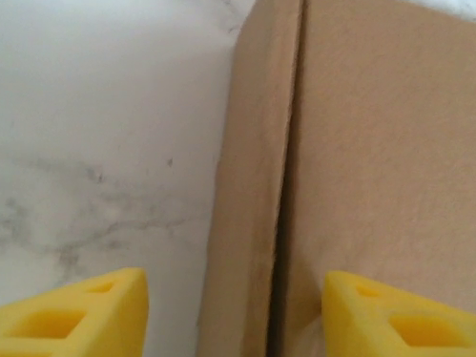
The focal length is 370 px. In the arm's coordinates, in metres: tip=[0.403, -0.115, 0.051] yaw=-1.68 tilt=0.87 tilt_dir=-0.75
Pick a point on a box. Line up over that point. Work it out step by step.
Box: pixel (381, 153)
Going straight down, the gripper lands at: (236, 289)
Gap right in the image ≈ 0.040 m
Gap up in the image ≈ 0.038 m
Image right, in the arm's axes = (cos(yaw), sin(yaw)) = (cos(-1.68), sin(-1.68)) = (-0.109, -0.994)
Image up, in the arm's axes = (-sin(yaw), cos(yaw)) = (0.994, -0.109)
Move = gap right · image right + gap up · image up = 0.040 · (-0.109, -0.994) + 0.038 · (0.994, -0.109) = (0.033, -0.044) m
Target = tip + move = (0.403, -0.115) + (0.033, -0.044) = (0.436, -0.159) m
Length of the move = √(0.033² + (-0.044)²) = 0.055 m
Lined up before the move (within 0.02 m)? 0.055 ≥ 0.02, so no
